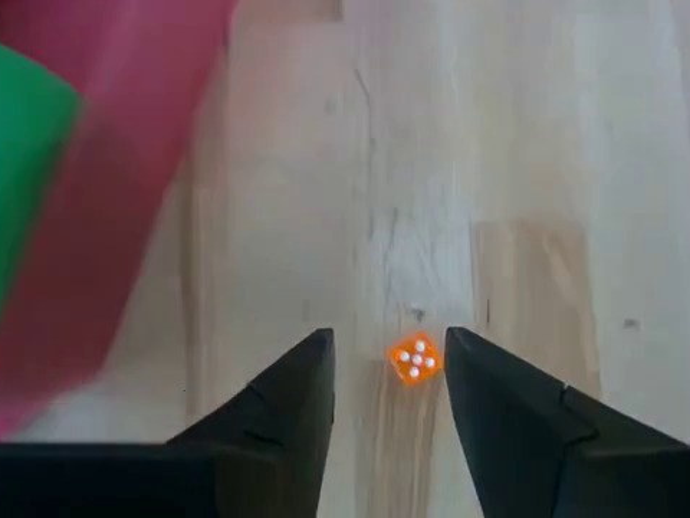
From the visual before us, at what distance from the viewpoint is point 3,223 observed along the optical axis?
92mm

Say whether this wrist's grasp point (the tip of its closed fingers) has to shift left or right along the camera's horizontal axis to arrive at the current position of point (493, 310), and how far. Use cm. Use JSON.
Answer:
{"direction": "right", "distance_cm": 4.1}

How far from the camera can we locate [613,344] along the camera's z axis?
163 mm

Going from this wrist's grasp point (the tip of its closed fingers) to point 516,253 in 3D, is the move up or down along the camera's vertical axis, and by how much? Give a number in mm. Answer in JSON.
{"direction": "up", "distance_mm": 22}

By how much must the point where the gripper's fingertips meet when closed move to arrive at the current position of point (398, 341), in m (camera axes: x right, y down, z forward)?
(0.007, 0.009, 0.053)

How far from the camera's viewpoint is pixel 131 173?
15.5 cm

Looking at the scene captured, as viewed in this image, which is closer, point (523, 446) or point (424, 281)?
point (523, 446)

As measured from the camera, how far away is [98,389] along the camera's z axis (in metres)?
0.16

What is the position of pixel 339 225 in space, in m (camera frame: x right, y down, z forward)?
(-0.002, -0.012, 0.167)

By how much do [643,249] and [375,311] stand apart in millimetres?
100

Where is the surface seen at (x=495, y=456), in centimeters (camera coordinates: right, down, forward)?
(2.6, 3.4, 7.9)

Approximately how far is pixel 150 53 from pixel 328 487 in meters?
0.17

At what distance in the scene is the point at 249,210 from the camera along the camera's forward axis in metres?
0.17

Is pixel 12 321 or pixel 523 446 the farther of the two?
pixel 12 321

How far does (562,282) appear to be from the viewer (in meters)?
0.17

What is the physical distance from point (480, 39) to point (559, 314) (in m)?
0.11

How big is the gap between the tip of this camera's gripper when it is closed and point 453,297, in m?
0.06

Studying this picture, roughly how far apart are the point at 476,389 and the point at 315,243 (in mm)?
92

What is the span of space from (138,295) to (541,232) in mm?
145

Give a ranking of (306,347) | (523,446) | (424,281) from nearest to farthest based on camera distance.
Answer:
(523,446) < (306,347) < (424,281)

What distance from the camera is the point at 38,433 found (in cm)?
15.6

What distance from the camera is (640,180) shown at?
171 millimetres

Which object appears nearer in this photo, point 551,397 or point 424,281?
point 551,397

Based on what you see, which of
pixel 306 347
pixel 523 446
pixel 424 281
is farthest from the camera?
pixel 424 281

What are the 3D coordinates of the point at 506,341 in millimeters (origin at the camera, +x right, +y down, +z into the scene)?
(57, 29, 162)

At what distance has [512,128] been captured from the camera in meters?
0.17

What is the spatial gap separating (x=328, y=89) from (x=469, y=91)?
53 mm
